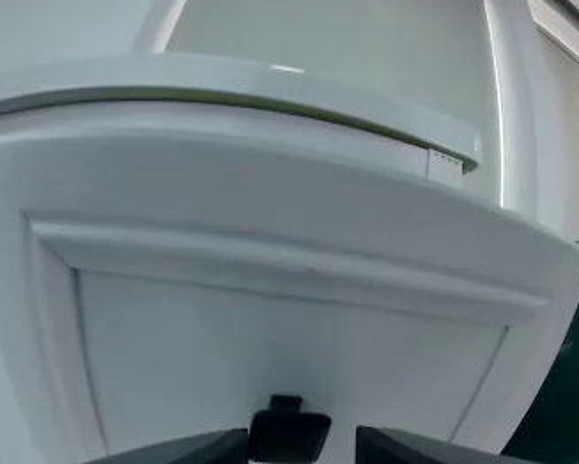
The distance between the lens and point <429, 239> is 9.0 centimetres.
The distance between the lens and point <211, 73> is 25.9 centimetres.
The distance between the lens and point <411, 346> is 9.0 centimetres.
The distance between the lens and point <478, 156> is 30.2 centimetres.
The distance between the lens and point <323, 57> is 102.3 centimetres.
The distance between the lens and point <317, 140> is 27.6 centimetres.
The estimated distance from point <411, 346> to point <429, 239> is 4.2 centimetres.
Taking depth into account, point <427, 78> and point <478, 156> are 103.2 centimetres apart.
